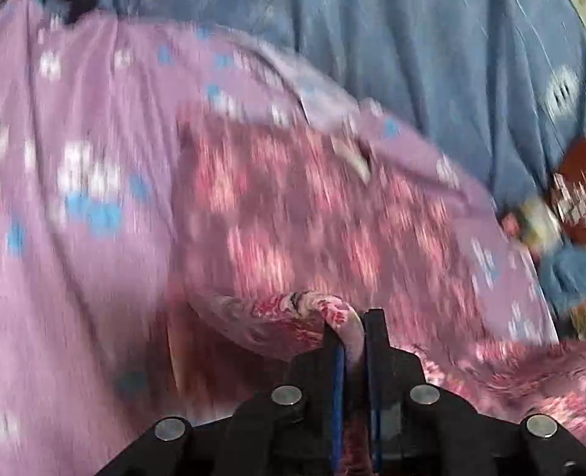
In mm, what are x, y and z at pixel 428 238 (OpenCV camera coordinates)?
(167, 1, 450)

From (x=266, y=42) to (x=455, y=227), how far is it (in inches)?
15.13

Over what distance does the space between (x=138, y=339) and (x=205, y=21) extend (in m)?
0.355

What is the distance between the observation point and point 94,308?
20.2cm

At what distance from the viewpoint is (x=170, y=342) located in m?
0.215

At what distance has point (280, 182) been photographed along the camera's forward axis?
34.3 centimetres

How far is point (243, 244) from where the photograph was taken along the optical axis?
11.01 inches

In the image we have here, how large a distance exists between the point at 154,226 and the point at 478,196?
0.563 meters

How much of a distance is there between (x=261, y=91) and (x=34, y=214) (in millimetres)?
291

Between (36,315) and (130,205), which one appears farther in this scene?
(130,205)

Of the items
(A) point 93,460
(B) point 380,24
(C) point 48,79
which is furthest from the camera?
(B) point 380,24

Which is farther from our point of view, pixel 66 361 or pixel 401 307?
pixel 401 307

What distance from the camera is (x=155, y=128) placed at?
0.966ft

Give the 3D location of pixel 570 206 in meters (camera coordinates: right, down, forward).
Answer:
(0.638, -0.068, 0.706)

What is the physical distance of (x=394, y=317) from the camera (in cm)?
35.0

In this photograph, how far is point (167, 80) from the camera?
0.337 m

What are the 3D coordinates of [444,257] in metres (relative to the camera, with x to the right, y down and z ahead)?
(0.192, 0.026, 0.455)

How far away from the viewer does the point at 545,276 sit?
701 millimetres

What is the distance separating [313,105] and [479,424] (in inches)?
17.23

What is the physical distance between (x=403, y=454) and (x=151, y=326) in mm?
190

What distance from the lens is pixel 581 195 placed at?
690mm

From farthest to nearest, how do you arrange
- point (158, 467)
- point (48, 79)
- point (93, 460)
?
point (48, 79)
point (93, 460)
point (158, 467)

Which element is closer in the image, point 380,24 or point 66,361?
point 66,361
